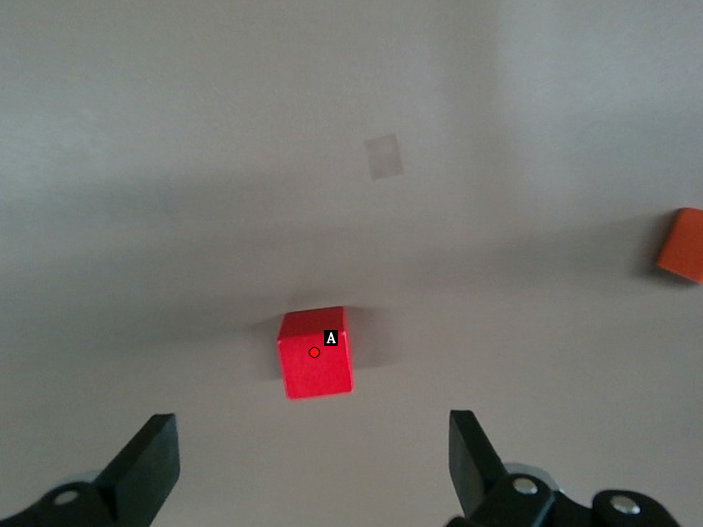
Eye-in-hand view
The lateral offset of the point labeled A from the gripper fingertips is 11 mm to the left.
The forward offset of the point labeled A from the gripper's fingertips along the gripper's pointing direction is 157 mm.
